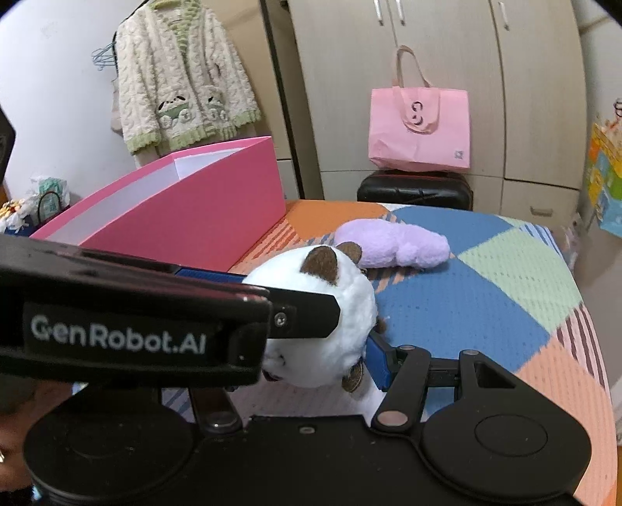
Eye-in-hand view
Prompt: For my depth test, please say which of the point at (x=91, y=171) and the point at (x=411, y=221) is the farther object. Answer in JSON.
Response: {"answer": "point at (x=91, y=171)"}

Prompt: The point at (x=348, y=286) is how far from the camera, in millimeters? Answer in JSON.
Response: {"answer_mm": 135}

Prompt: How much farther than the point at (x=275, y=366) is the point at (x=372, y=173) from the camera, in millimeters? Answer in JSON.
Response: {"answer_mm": 818}

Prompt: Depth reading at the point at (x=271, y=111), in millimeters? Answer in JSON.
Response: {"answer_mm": 1123}

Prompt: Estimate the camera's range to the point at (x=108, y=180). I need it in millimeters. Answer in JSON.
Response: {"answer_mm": 1214}

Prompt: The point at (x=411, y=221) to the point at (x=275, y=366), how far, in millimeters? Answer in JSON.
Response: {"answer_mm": 266}

